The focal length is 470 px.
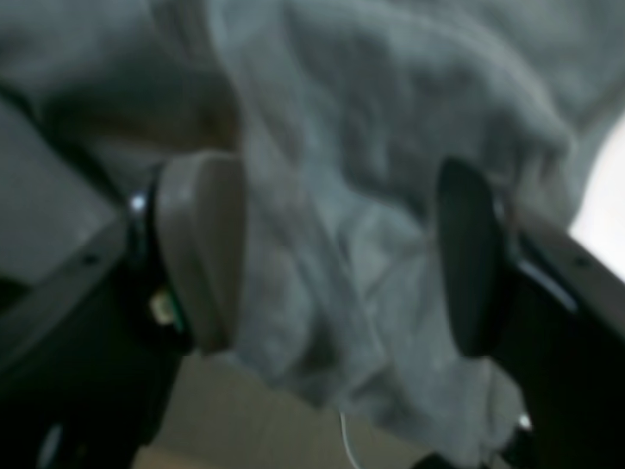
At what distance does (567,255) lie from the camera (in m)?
0.08

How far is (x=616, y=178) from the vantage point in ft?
0.61

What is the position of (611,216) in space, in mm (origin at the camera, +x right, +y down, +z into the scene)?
(122, -7, 185)

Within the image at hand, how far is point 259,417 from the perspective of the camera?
0.94 meters

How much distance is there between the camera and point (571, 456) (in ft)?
0.23

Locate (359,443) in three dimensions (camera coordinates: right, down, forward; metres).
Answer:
(0.095, 0.418, 0.948)

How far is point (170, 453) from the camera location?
941 mm

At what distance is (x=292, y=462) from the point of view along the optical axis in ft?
3.11

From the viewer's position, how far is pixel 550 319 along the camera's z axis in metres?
0.07

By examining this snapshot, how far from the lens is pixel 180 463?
94.3 cm

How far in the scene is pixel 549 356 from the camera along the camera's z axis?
0.07 meters

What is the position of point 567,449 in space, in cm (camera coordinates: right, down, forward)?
(4.0, 3.4, 7.2)
